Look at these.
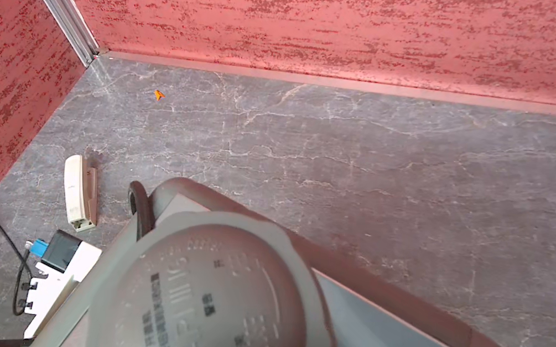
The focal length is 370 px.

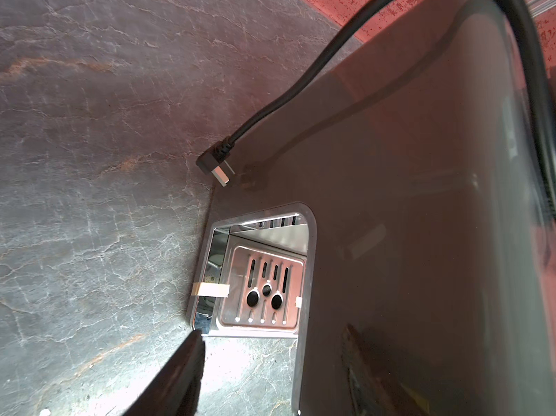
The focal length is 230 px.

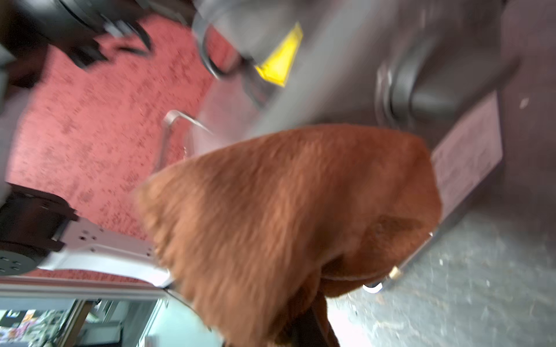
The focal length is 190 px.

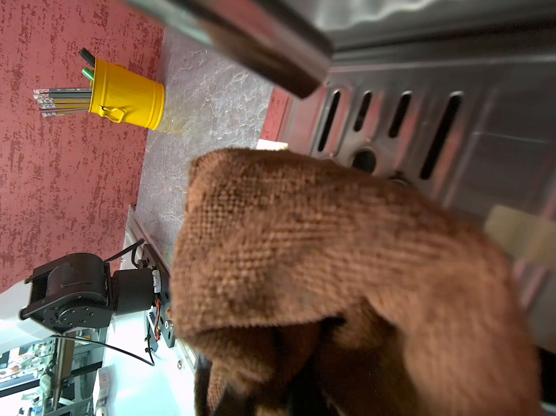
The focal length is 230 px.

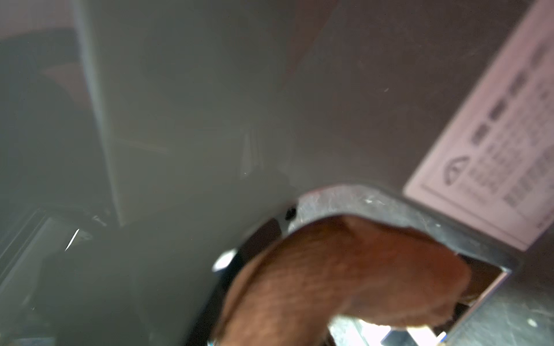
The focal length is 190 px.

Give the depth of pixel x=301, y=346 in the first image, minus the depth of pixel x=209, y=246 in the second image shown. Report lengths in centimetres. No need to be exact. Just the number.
-17

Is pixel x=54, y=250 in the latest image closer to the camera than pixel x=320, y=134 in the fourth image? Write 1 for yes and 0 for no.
1

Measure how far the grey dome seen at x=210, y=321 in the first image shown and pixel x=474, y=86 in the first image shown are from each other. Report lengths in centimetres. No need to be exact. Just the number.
57

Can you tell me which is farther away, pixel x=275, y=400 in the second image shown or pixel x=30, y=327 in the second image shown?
pixel x=275, y=400 in the second image shown

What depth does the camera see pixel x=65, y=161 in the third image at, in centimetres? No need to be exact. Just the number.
54

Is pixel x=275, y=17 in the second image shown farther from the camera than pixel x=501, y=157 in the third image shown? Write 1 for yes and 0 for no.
1

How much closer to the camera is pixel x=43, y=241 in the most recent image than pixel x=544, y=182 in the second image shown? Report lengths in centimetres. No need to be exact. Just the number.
4

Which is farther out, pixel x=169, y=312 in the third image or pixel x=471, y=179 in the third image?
pixel x=169, y=312 in the third image

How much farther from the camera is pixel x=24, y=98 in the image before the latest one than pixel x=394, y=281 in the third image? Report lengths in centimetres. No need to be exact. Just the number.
17

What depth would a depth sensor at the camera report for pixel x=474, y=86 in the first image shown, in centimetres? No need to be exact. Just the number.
56

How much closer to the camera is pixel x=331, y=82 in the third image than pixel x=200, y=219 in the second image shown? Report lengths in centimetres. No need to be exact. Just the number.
21

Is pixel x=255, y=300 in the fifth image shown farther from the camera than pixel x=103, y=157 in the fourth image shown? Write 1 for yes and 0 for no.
0

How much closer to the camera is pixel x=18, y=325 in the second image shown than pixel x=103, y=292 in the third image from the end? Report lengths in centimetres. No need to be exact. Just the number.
41

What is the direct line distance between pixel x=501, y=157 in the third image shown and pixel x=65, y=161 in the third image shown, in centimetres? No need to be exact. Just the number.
88

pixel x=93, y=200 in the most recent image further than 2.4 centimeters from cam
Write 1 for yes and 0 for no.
1

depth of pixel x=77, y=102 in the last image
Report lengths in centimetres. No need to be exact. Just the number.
5

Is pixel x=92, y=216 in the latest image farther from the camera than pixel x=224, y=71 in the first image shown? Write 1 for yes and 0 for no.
0

